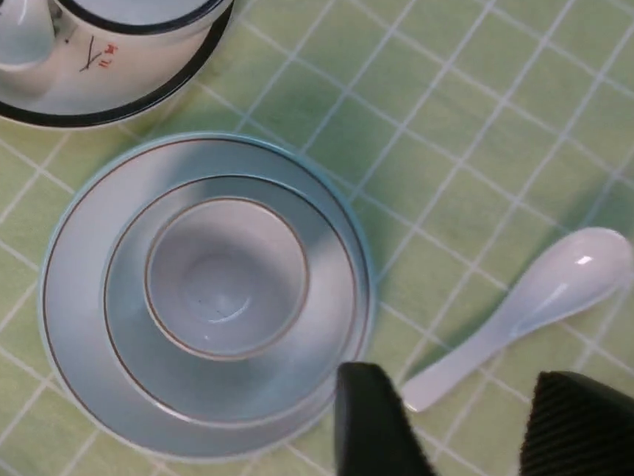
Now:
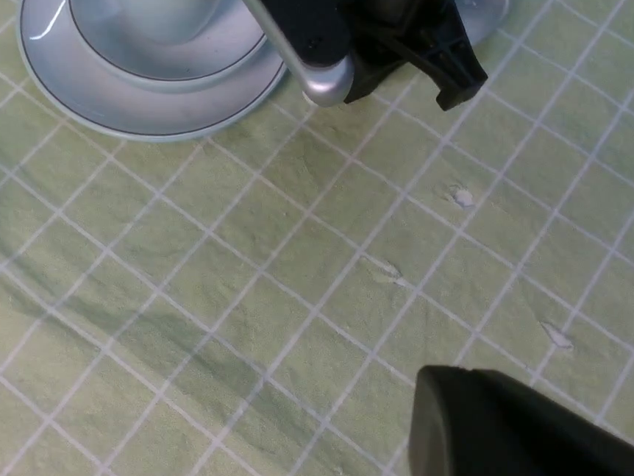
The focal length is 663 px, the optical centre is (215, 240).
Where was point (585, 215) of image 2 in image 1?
out of view
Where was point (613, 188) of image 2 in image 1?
out of view
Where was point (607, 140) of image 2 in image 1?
out of view
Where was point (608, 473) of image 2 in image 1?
on the gripper
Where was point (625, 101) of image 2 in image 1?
out of view
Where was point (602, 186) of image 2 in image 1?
out of view
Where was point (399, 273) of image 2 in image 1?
out of view
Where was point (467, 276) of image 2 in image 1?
out of view
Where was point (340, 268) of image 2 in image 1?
out of view
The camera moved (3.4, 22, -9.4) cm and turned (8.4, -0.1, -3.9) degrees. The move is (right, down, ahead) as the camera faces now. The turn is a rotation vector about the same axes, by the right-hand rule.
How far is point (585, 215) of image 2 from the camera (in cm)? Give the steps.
Same point in image 1: out of view, so can't triangulate
Depth by eye ≈ 41.5 cm
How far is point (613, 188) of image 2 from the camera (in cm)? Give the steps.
Same point in image 1: out of view, so can't triangulate
Depth by eye ≈ 42.2 cm
